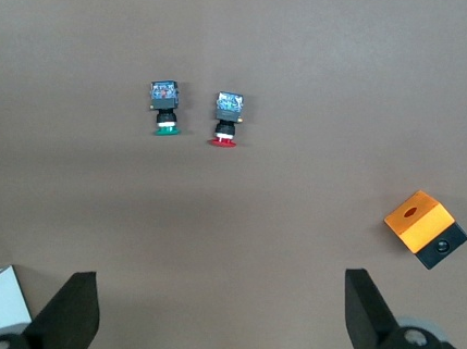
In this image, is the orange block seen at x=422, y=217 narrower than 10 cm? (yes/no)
Yes.
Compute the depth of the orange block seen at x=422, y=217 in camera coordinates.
Maybe 22.2 in.
